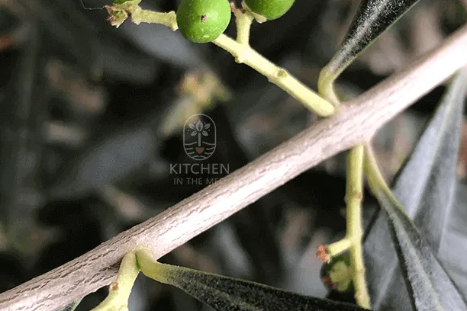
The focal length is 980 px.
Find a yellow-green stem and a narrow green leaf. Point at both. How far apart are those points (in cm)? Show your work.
Yellow-green stem: at (355, 221), depth ≈ 11.8 cm
Narrow green leaf: at (417, 204), depth ≈ 13.1 cm
Difference across the image ≈ 1.0 cm
Depth difference = 13.1 - 11.8 = 1.3 cm
Distance = √(difference across the image² + depth difference²) = √(1.0² + 1.3²) = 1.6 cm
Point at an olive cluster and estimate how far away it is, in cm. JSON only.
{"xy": [211, 1], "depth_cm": 10.0}
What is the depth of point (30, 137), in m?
0.182
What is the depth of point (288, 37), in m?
0.171
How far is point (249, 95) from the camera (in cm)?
17.7
